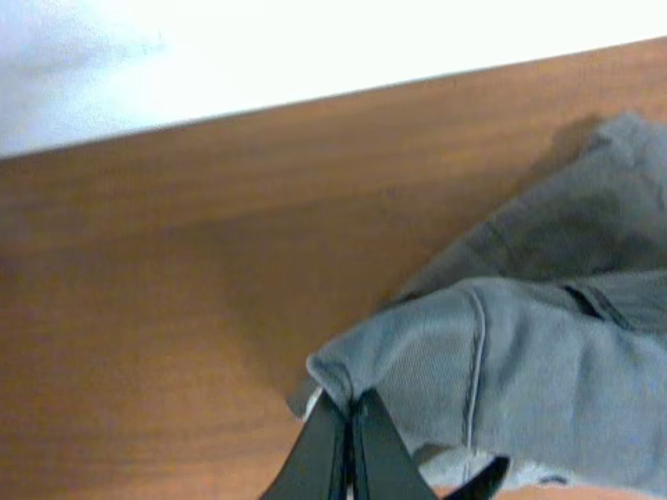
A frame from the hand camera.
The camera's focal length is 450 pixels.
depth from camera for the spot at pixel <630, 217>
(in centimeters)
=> Around 45.4 centimeters.
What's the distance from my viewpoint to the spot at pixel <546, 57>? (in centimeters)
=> 56.5 centimeters.
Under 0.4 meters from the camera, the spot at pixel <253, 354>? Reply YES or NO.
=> NO
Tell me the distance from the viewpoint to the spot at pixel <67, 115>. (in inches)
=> 22.4 inches, roughly.
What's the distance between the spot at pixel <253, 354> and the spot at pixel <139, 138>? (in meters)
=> Close to 0.332 meters.
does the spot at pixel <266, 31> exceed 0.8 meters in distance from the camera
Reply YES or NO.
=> NO
